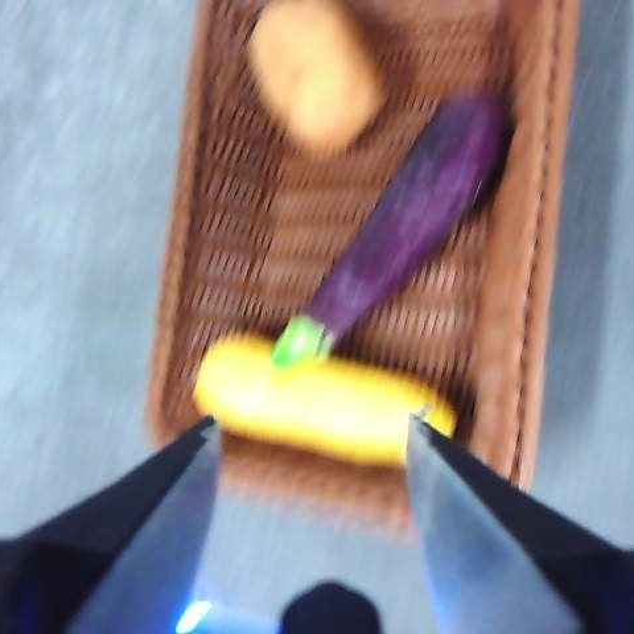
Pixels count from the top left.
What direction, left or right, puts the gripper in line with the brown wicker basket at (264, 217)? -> left
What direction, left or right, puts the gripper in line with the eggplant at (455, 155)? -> right
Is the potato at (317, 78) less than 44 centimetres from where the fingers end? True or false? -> True.
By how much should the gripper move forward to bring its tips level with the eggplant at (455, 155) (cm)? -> 16.6
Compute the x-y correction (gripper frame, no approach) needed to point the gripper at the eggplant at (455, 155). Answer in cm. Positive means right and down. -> [6.1, -4.2]
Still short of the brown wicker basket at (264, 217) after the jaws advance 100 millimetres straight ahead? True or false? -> True.
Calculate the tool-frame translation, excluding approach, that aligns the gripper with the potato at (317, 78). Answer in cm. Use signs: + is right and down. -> [-0.2, -7.5]
